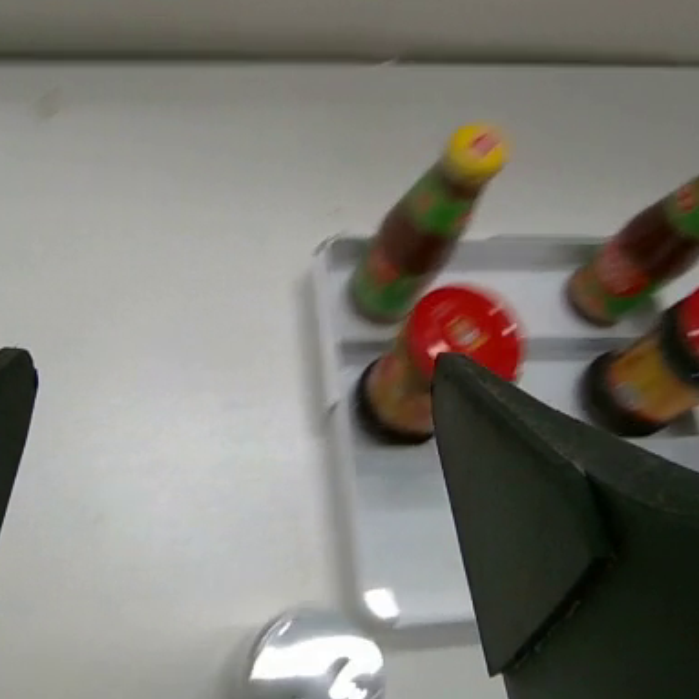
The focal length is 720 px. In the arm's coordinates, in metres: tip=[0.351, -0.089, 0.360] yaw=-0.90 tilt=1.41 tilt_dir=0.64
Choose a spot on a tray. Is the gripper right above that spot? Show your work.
Tray: pixel (400, 542)
Spot straight below the gripper: (168, 589)
Gap right in the picture: about 0.152 m
Gap up in the picture: about 0.031 m
Picture right, in the arm's axes = (cos(yaw), sin(yaw)) = (cos(-0.90), sin(-0.90)) = (0.622, -0.783)
Picture up, in the arm's axes = (-sin(yaw), cos(yaw)) = (0.783, 0.622)
Move = gap right * picture right + gap up * picture up = 0.152 * (0.622, -0.783) + 0.031 * (0.783, 0.622) = (0.119, -0.100) m
Target = tip + move = (0.351, -0.089) + (0.119, -0.100) = (0.470, -0.189) m
Distance to move = sqrt(0.119^2 + (-0.100)^2) = 0.155 m
Lined up (within 0.02 m)? 0.155 >= 0.02, so no
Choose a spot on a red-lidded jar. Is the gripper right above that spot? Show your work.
Red-lidded jar: pixel (464, 320)
Spot straight below the gripper: (168, 589)
Gap right in the picture: about 0.153 m
Gap up in the picture: about 0.125 m
Picture right, in the arm's axes = (cos(yaw), sin(yaw)) = (cos(-0.90), sin(-0.90)) = (0.622, -0.783)
Picture up, in the arm's axes = (-sin(yaw), cos(yaw)) = (0.783, 0.622)
Move = gap right * picture right + gap up * picture up = 0.153 * (0.622, -0.783) + 0.125 * (0.783, 0.622) = (0.193, -0.042) m
Target = tip + move = (0.351, -0.089) + (0.193, -0.042) = (0.544, -0.131) m
Distance to move = sqrt(0.193^2 + (-0.042)^2) = 0.198 m
Lined up (within 0.02 m)? 0.198 >= 0.02, so no
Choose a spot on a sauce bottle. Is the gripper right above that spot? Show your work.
Sauce bottle: pixel (676, 229)
Spot straight below the gripper: (168, 589)
Gap right in the picture: about 0.316 m
Gap up in the picture: about 0.210 m
Picture right, in the arm's axes = (cos(yaw), sin(yaw)) = (cos(-0.90), sin(-0.90)) = (0.622, -0.783)
Picture up, in the arm's axes = (-sin(yaw), cos(yaw)) = (0.783, 0.622)
Move = gap right * picture right + gap up * picture up = 0.316 * (0.622, -0.783) + 0.210 * (0.783, 0.622) = (0.361, -0.117) m
Target = tip + move = (0.351, -0.089) + (0.361, -0.117) = (0.712, -0.206) m
Distance to move = sqrt(0.361^2 + (-0.117)^2) = 0.379 m
Lined up (within 0.02 m)? 0.379 >= 0.02, so no
